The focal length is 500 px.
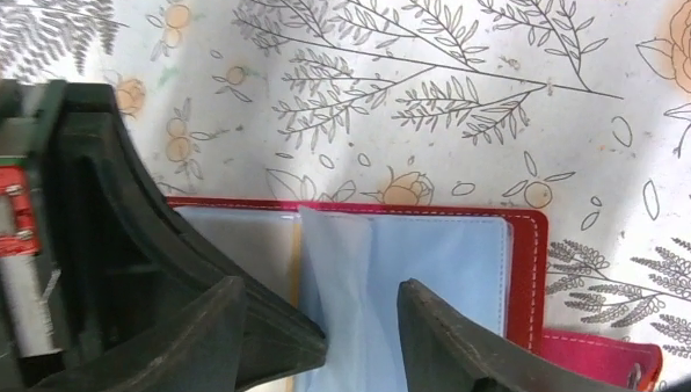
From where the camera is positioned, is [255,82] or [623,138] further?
[255,82]

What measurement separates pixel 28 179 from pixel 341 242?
117 mm

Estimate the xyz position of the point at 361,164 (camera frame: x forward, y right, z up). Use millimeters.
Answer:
(200, 6, 12)

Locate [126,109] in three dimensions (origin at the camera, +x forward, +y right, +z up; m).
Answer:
(0.236, -0.104, 0.041)

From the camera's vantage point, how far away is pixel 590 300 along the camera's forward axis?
0.565ft

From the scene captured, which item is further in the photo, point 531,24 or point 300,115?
point 300,115

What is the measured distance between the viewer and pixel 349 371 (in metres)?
0.189

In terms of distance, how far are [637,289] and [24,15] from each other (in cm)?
30.7

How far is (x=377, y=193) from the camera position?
0.648ft

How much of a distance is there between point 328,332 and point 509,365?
0.118m

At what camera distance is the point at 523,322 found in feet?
0.569

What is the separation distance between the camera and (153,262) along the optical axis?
0.128 meters

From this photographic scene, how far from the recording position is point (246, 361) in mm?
170

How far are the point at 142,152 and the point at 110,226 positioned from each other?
0.118 meters

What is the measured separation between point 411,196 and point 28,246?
0.428 feet

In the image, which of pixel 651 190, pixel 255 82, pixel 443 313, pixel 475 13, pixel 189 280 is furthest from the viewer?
pixel 255 82

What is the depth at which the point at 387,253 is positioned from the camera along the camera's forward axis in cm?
18.6

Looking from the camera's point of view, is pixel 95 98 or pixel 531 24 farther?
pixel 531 24

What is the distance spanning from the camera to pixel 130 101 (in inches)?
9.27

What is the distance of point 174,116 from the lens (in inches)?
8.95

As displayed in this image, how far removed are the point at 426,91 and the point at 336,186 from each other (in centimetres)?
5.0

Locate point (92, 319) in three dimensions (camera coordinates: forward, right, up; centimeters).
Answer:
(12.3, -6.5, -3.1)

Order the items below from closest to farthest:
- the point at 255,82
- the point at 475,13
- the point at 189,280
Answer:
the point at 189,280 → the point at 475,13 → the point at 255,82
